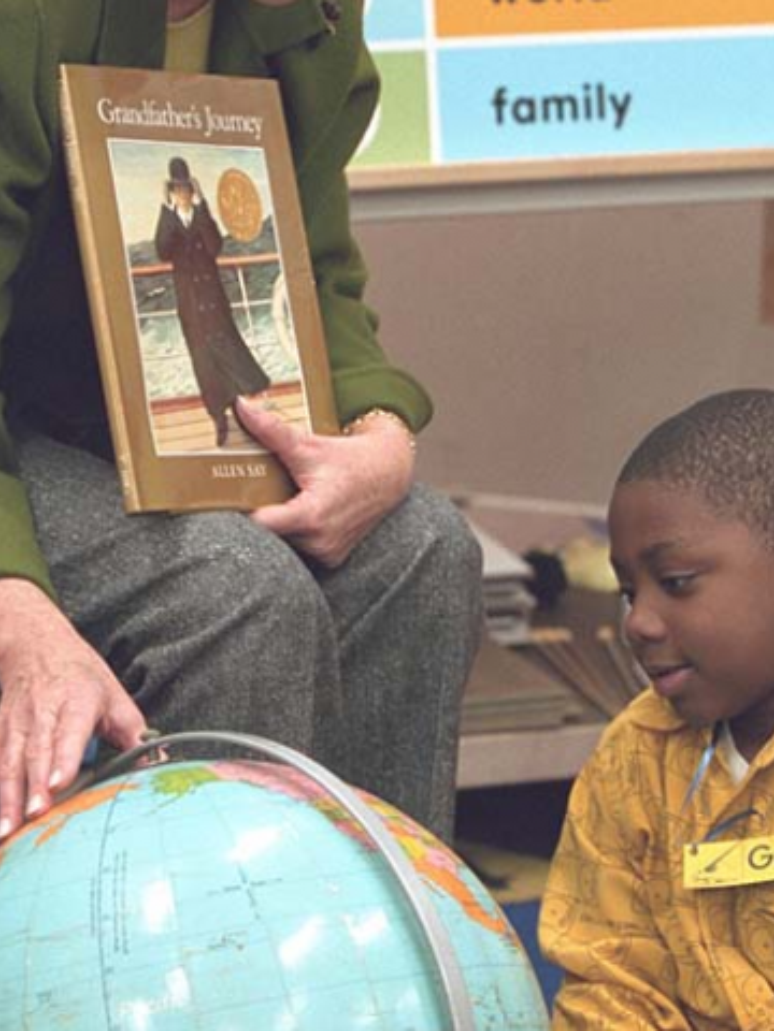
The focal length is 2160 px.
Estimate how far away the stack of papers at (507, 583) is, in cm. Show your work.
Edges: (483, 530), (500, 643)
Real size ~ 17.5 cm
Size in the image = sqrt((500 - 483)**2 + (643 - 530)**2) = 114 px
Depth = focal length * real size / size in the image = 2160 * 17.5 / 114 = 331.6 cm
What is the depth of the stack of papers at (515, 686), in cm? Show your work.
Edges: (463, 711), (583, 711)
Real size ~ 16.4 cm
Size in the image = 583 - 463 = 120 px
Depth = focal length * real size / size in the image = 2160 * 16.4 / 120 = 295.2 cm
